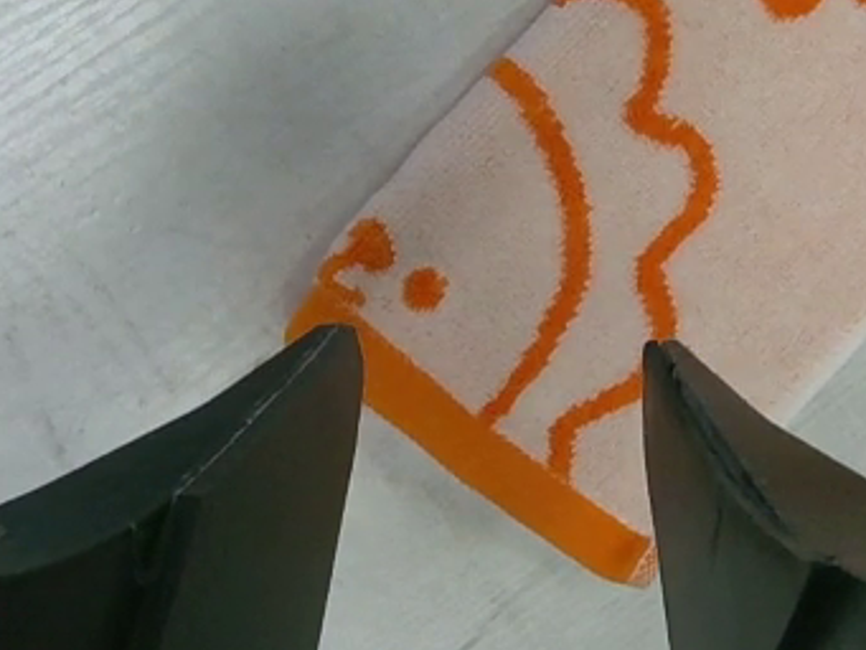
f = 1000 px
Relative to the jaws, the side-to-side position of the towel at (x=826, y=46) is 7.5 centimetres to the right.
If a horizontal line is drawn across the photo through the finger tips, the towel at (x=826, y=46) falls above it.
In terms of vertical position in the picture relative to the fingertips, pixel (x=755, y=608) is further down.
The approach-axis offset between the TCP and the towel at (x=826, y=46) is 11.0 centimetres.
